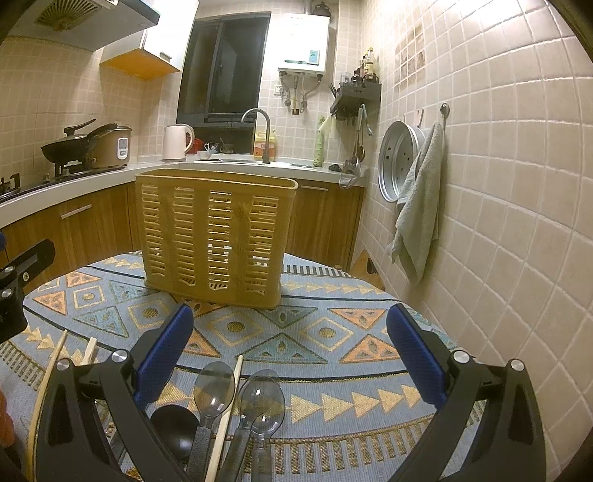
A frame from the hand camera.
Quick one: depth of the green towel seen at x=419, y=207? -> That's 49.9 cm.
Work out how far the spot at pixel x=301, y=328 is from the camera's viewpoint. -> Depth: 25.3 cm.
I'm trying to tell which is farther from the camera, the black spoon seen at x=174, y=426 or the metal steamer tray seen at x=396, y=165. -> That would be the metal steamer tray.
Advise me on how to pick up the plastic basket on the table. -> Grip the basket by its upper rim and lift it straight up, keeping it level.
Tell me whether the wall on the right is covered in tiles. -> Yes, it is tiled.
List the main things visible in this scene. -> There is a yellowish plastic basket, several spoons and chopsticks on a patterned tablecloth, a hanging towel, a round perforated metal tray, a faucet, a kettle, a rice cooker, a black pan, a water heater and kitchen cabinets.
